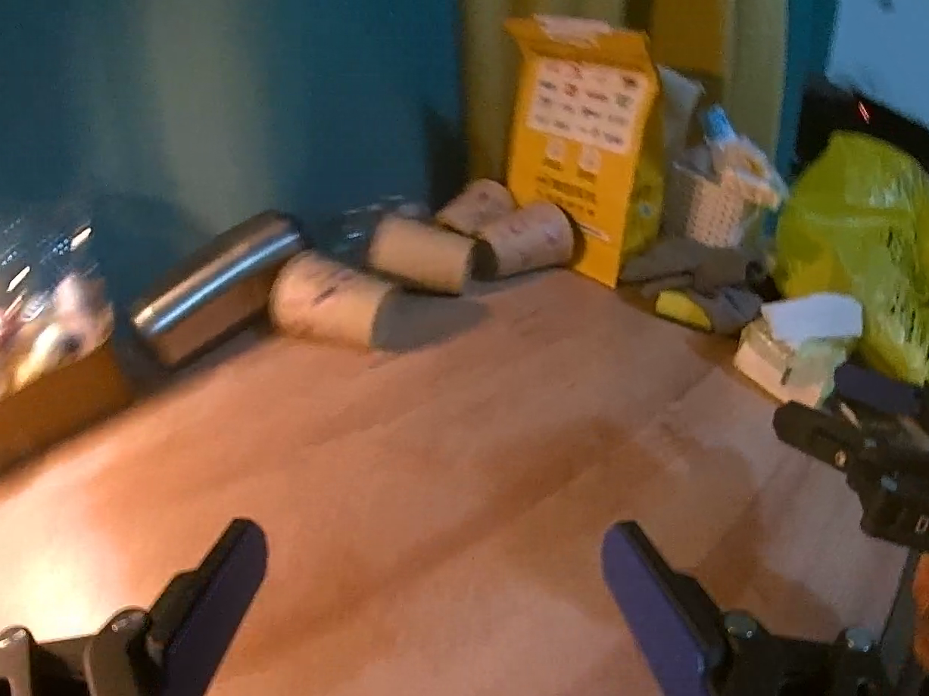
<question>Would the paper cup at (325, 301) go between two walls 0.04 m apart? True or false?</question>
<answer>false</answer>
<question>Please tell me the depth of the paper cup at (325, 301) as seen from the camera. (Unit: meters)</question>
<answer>The depth is 0.342 m.</answer>
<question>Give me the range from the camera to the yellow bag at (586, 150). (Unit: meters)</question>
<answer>Approximately 0.371 m.</answer>
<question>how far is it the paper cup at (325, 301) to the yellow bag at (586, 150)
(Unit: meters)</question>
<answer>approx 0.278 m</answer>
